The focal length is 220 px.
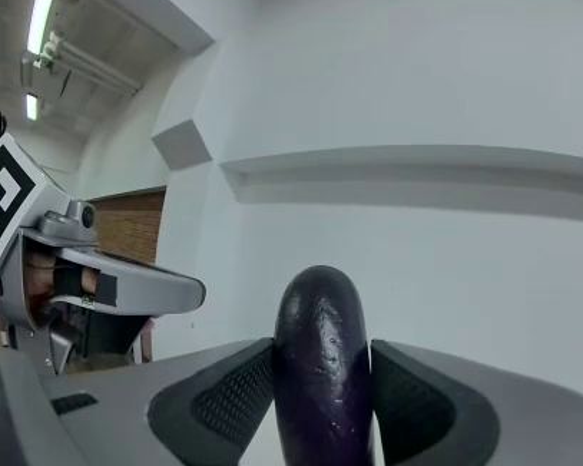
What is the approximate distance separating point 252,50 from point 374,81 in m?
0.859

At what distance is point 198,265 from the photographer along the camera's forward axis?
97.0 cm

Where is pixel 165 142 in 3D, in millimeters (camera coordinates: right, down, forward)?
(-701, -490, 1077)

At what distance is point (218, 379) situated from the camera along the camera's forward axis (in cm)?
6.8

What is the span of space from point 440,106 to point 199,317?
1.287m

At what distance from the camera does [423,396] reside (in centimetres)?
5.6

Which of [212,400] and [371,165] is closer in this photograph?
[212,400]

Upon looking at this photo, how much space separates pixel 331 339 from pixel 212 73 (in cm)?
125.6

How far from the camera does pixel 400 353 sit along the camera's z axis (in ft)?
0.265

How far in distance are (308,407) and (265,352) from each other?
33 millimetres

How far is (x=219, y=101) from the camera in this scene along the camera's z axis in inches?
38.60

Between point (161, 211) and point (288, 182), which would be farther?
point (161, 211)

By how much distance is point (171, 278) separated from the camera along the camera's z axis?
146mm

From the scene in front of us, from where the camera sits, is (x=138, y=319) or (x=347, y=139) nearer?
(x=138, y=319)

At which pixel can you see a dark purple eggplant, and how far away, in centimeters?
[324,395], 8.2 centimeters

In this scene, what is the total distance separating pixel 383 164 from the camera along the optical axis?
0.742m

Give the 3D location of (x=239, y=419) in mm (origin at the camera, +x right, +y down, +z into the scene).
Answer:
(-24, 79, 75)

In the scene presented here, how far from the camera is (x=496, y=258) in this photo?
20.16 inches
